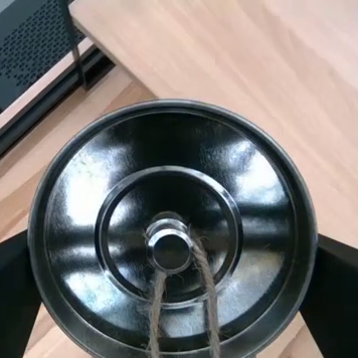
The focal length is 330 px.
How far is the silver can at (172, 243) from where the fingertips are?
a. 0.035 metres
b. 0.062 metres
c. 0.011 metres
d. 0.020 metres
a. 0.035 metres
